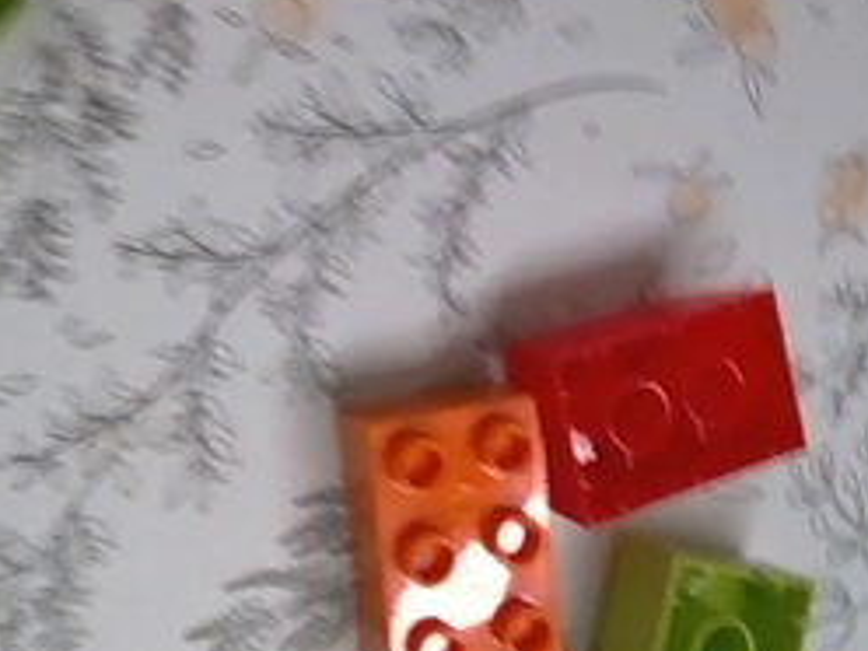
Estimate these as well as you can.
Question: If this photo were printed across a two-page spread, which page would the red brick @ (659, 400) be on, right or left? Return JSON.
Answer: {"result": "right"}

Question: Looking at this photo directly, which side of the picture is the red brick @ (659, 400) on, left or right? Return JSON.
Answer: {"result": "right"}

